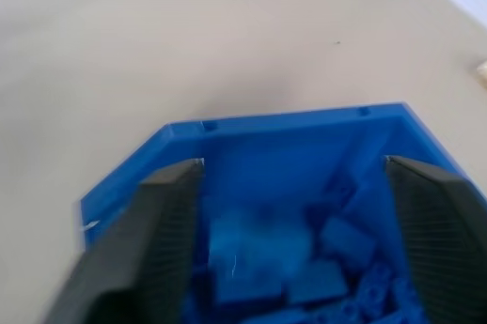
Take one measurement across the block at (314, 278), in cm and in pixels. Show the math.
True size ≈ 1.9 cm
Edge pixels: (312, 262), (318, 300)
Size in the image = √((318 − 312)² + (300 − 262)²) = 38 px
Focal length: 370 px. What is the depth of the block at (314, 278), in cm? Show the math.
Distance from the camera = focal length × true size / size in the image = 370 × 1.9 / 38 = 18.5 cm
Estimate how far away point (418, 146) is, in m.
0.200
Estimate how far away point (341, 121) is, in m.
0.190
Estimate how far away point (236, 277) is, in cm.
18.0
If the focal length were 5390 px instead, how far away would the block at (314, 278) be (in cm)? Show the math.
Distance from the camera = focal length × true size / size in the image = 5390 × 1.9 / 38 = 269.5 cm
